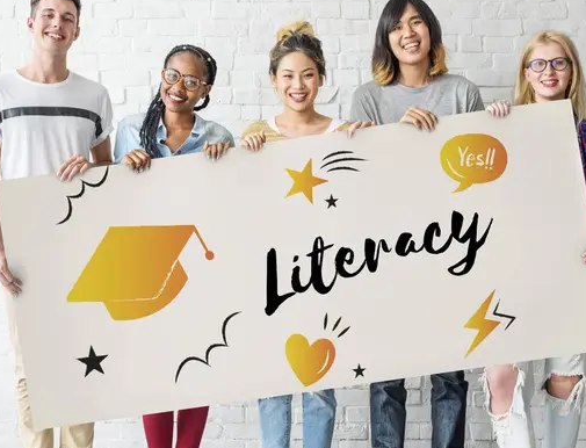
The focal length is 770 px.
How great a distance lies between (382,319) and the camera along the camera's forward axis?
214cm

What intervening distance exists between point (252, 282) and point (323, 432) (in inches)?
23.5

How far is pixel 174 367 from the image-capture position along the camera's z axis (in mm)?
2105

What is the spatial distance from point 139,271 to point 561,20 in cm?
180

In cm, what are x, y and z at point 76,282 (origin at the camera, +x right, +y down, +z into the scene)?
(-58, 16, 207)

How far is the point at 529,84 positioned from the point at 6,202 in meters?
1.56

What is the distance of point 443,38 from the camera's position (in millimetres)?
2818

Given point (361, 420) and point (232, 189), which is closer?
point (232, 189)

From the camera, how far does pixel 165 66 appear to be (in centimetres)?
229

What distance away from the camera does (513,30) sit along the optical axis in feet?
9.22

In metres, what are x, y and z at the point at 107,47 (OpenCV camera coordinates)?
(-0.68, -0.65, 2.83)

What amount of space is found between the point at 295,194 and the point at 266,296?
294 mm

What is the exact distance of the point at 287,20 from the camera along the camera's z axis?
282cm

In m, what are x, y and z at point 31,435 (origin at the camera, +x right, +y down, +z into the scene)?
(-0.80, 0.65, 2.35)

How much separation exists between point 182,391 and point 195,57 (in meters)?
0.97

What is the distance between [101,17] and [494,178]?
1563mm

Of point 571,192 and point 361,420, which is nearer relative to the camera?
point 571,192

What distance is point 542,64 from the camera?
7.39 ft

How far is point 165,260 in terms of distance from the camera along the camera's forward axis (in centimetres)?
210

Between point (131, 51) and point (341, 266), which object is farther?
point (131, 51)

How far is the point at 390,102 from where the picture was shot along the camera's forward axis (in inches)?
93.7
